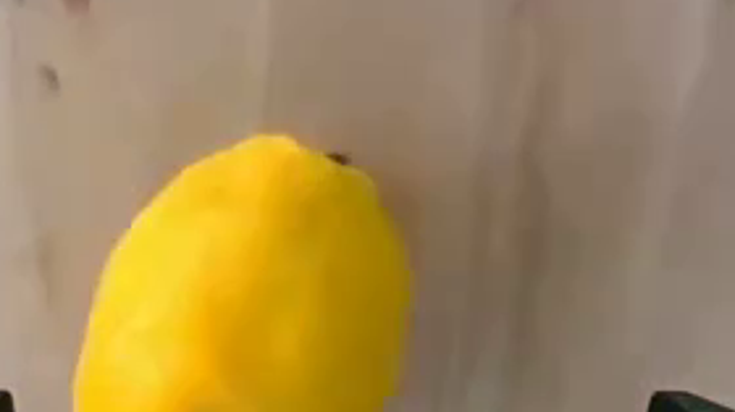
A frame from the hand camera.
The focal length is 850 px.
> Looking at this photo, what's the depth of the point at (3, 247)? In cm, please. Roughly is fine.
It's about 20 centimeters away.
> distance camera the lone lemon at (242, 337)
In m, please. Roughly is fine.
0.14 meters, roughly.
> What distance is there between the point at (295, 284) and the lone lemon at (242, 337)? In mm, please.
I'd say 13 millimeters.
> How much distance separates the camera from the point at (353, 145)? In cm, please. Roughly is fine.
The point at (353, 145) sits about 19 centimeters away.
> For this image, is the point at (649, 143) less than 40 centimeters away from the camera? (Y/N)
Y
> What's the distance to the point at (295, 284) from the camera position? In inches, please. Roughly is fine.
Estimated at 6 inches.
